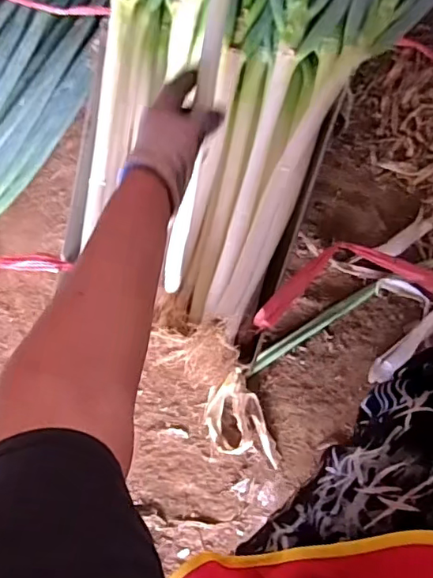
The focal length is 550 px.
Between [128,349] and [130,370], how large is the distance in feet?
0.052

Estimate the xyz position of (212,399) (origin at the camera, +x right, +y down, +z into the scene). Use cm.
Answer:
(-0.5, 15.2, 74.6)

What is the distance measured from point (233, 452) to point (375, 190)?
41.3 centimetres

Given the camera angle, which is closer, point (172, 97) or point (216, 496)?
point (172, 97)

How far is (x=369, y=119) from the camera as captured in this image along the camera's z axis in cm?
79.6

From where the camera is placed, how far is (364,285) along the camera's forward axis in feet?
2.450

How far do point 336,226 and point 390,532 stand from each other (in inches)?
21.25

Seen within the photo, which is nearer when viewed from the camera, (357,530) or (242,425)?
(357,530)

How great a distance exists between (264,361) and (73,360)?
1.398 feet

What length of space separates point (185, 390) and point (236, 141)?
13.44 inches

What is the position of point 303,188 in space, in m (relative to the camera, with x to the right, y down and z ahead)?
(0.104, -0.117, 0.665)

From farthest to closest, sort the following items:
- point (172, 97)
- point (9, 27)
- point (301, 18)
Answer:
point (9, 27)
point (301, 18)
point (172, 97)

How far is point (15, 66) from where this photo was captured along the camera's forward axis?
84.2 centimetres

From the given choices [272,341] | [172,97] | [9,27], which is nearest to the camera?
[172,97]

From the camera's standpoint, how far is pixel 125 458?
35.9 centimetres

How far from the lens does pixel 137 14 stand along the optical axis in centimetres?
74.6

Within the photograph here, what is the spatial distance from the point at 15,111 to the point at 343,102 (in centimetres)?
46.8

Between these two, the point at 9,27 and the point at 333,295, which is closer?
the point at 333,295

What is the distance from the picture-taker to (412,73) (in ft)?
2.567

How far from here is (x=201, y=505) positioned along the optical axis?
744mm

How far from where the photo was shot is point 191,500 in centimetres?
74.9

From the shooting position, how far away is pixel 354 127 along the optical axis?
31.43 inches

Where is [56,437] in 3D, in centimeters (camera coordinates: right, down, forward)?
(-8.2, 7.7, 28.5)
